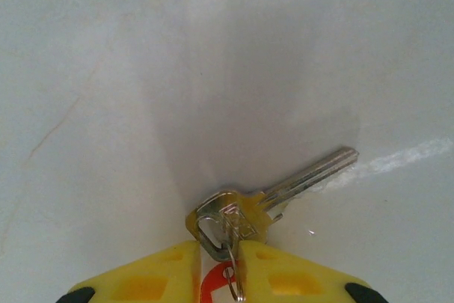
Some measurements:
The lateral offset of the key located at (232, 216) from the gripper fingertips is 3 millimetres to the right.
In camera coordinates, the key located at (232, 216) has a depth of 86 millimetres.
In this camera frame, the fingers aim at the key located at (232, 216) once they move up.
